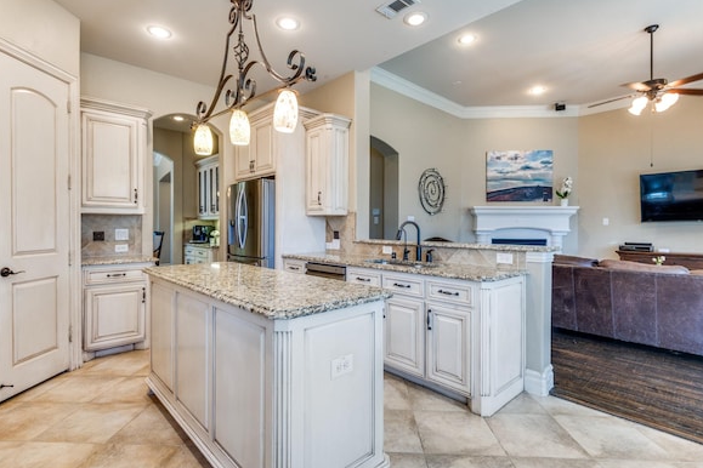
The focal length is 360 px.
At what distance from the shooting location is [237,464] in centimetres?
157

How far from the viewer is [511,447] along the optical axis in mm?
2020

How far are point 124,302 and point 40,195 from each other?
118cm

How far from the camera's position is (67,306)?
2.88 metres

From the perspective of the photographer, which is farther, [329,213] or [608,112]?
[608,112]

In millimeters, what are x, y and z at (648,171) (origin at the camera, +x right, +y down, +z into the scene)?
(4992, -1055, 6100)

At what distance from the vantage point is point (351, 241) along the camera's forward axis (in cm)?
407

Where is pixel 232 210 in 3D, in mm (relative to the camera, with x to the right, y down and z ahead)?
(-1409, -282, 4194)

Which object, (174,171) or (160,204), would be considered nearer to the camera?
(174,171)

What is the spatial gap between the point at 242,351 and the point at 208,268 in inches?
43.9

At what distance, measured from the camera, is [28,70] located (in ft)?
8.35

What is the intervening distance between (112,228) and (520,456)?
159 inches

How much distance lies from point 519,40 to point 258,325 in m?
4.37

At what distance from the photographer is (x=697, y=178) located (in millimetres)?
5556

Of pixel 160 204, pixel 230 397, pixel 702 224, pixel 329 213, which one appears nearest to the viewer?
pixel 230 397

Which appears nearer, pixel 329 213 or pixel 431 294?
pixel 431 294

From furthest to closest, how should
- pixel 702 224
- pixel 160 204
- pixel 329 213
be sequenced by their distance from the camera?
pixel 160 204, pixel 702 224, pixel 329 213

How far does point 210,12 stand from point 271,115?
1.19 m

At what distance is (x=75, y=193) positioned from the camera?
293cm

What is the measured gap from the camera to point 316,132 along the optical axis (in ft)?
13.1

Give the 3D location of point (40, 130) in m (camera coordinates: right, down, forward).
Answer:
(-2.34, -0.78, 2.64)

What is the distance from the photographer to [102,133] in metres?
3.31

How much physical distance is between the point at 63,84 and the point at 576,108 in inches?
301
